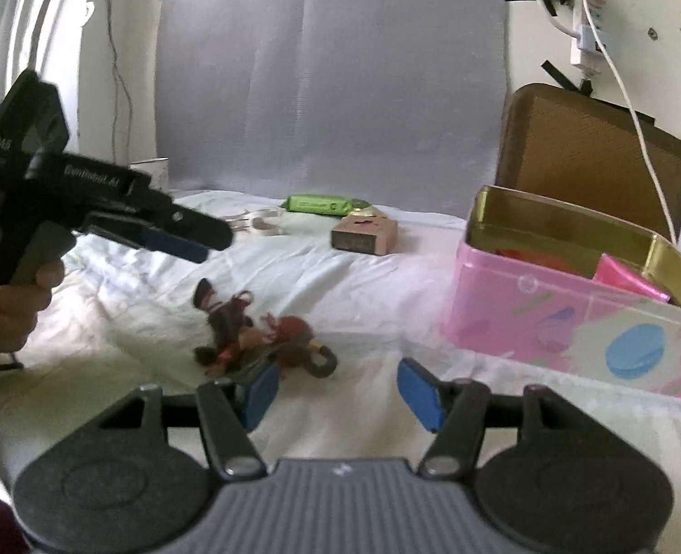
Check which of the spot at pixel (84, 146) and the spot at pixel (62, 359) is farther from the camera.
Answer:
spot at pixel (84, 146)
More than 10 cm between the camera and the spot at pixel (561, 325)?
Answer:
yes
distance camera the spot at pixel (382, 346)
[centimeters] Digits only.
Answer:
21
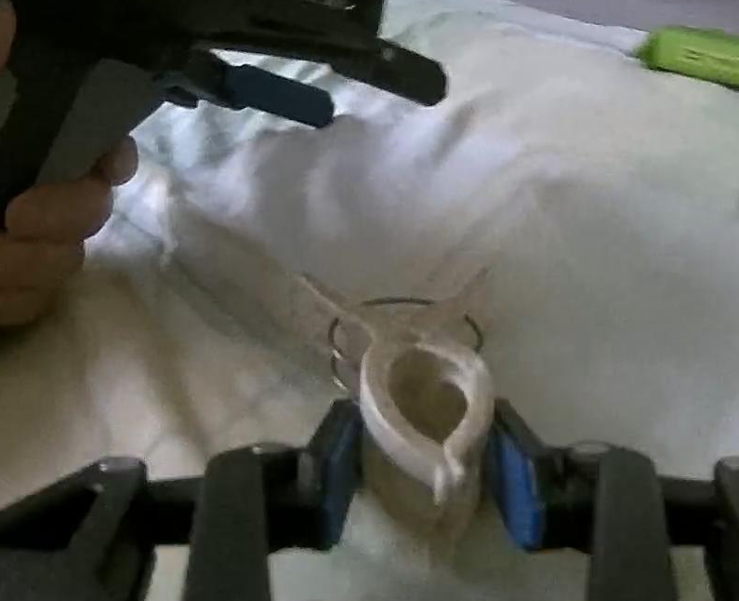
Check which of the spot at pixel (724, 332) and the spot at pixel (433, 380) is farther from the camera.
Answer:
spot at pixel (724, 332)
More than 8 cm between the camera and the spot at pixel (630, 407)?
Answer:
yes
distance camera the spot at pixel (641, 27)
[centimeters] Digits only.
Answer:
46
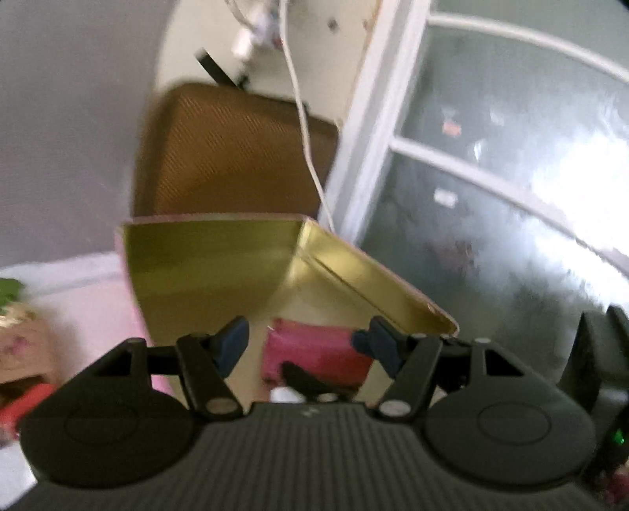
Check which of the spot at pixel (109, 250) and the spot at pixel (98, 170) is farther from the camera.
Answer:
spot at pixel (109, 250)
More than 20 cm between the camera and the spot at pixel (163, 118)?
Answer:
yes
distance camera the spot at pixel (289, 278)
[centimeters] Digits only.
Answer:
43
